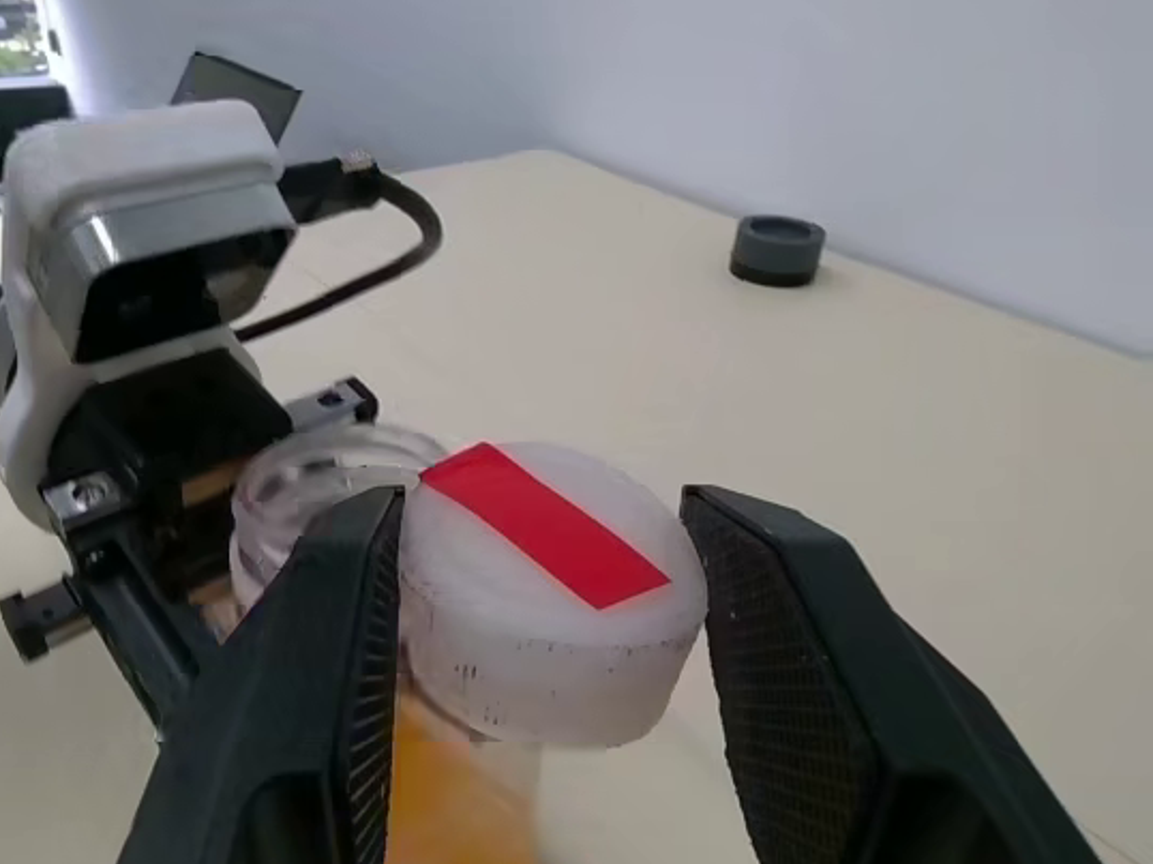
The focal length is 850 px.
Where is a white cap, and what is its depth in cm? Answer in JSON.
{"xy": [515, 652], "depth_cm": 8.4}
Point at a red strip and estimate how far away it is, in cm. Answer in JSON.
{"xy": [551, 530], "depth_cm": 9.5}
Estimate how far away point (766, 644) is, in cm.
7.5
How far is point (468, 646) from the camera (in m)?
0.086
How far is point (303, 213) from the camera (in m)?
0.169
